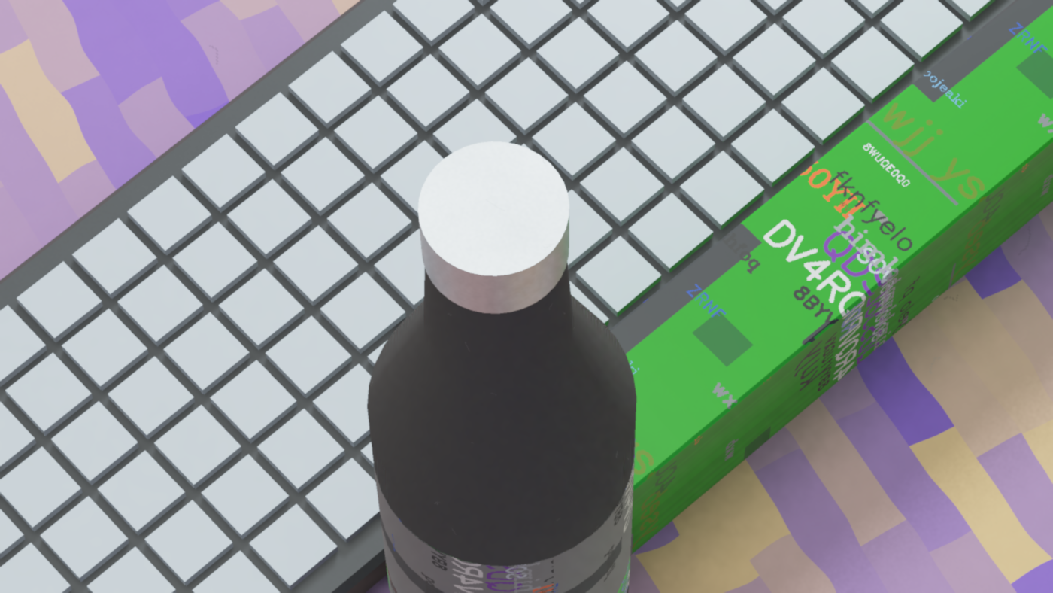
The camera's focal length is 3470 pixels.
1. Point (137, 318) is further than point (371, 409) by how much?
Roughly 14.8 cm.
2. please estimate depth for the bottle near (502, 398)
That's 73.0 cm.
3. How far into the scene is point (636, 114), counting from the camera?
It's roughly 94.2 cm from the lens.
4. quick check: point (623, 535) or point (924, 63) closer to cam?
It's point (623, 535).
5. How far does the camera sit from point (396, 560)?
I'd estimate 81.4 cm.
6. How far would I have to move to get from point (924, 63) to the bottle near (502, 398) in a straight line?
I get 26.3 cm.
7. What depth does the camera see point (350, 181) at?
Point (350, 181) sits about 93.4 cm away.
